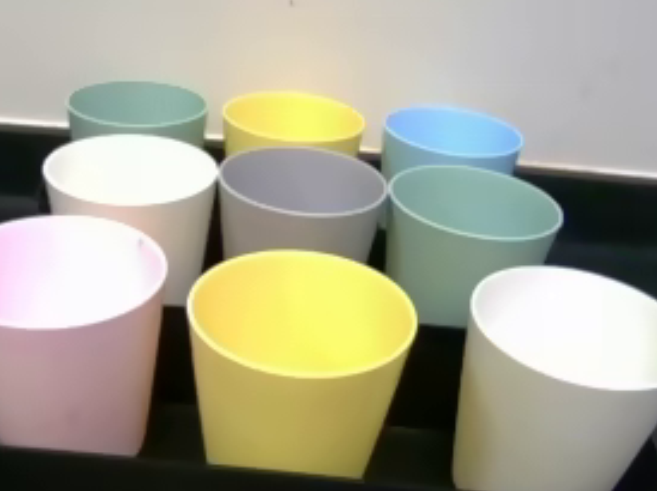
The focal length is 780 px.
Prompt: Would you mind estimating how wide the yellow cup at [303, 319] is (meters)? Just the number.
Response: 0.066

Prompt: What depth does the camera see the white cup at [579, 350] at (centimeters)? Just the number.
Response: 28.9

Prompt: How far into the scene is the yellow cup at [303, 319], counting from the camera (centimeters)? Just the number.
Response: 29.8

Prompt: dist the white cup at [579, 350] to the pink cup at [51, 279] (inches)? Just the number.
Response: 7.9

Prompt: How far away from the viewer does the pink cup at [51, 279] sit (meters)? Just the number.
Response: 0.296

